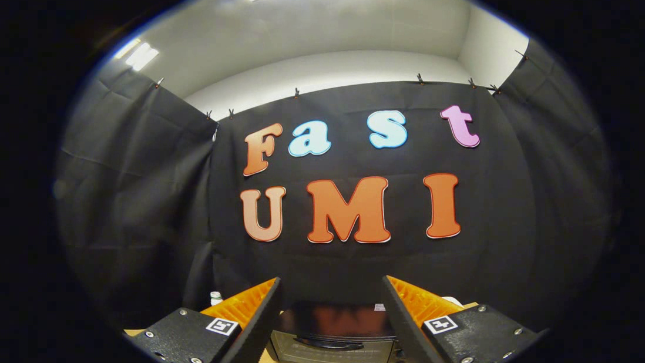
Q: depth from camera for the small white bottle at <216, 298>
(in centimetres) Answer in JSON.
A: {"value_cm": 42.3}
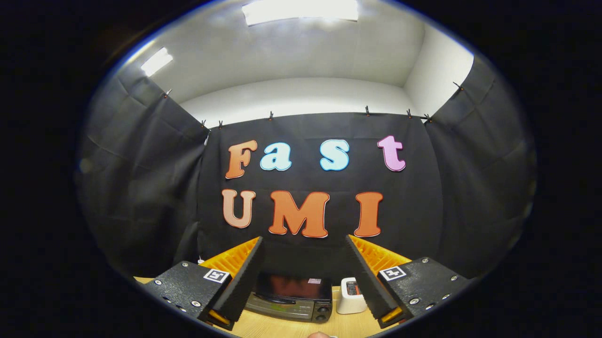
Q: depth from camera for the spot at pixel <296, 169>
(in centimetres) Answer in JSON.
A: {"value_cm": 95.0}
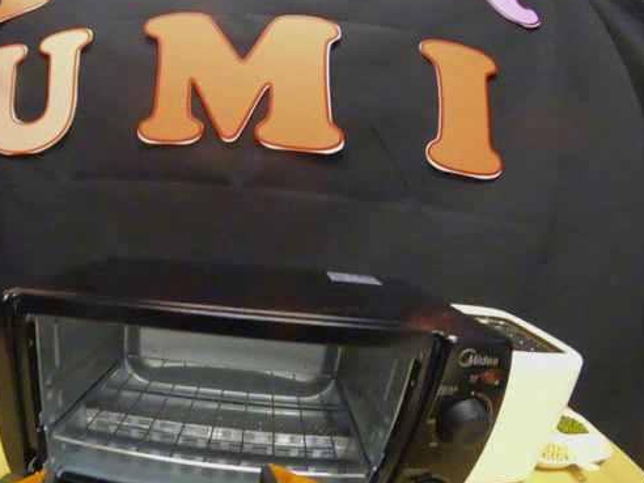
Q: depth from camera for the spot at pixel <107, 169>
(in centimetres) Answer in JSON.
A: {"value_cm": 66.7}
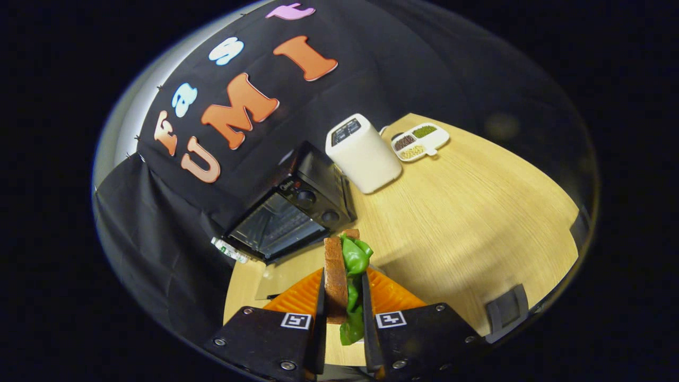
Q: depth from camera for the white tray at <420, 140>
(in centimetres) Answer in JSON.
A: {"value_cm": 40.4}
